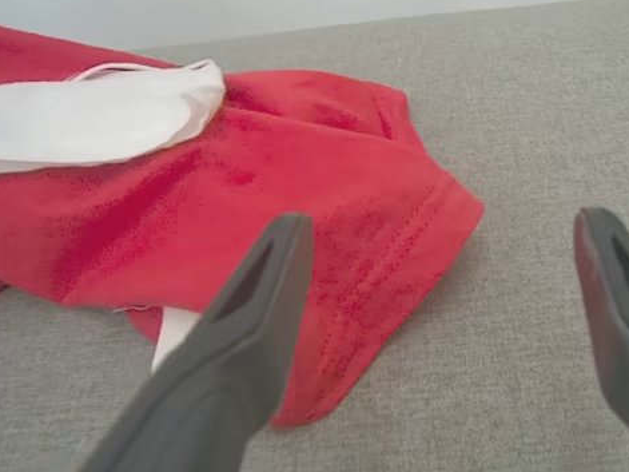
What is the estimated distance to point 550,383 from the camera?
0.571 feet

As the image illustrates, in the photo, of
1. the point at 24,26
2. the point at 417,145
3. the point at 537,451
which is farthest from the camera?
the point at 24,26

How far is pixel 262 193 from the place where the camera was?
213mm

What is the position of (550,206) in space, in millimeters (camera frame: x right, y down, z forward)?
(85, -11, 225)

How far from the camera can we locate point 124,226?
227mm

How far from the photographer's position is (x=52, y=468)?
197mm

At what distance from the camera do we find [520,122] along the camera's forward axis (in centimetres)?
27.3

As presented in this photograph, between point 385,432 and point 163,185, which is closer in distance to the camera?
point 385,432

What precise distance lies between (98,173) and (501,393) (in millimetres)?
144

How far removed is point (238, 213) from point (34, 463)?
86mm

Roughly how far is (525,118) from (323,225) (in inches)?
5.34

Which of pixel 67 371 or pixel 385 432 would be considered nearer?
pixel 385 432

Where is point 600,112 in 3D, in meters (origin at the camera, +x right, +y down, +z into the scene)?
(0.124, -0.054, 0.267)

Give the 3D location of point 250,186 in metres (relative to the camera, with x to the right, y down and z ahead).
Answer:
(-0.019, -0.016, 0.218)

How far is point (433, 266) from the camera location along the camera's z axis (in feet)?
0.61

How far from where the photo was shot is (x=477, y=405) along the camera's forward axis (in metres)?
0.18

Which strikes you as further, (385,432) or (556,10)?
(556,10)

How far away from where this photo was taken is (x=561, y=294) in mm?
195

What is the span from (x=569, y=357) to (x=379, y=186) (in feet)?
0.24

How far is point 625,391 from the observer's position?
0.262 ft

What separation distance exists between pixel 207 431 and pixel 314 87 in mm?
211

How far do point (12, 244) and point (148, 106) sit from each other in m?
0.06

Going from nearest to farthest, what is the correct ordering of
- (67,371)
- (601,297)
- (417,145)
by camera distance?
(601,297), (67,371), (417,145)
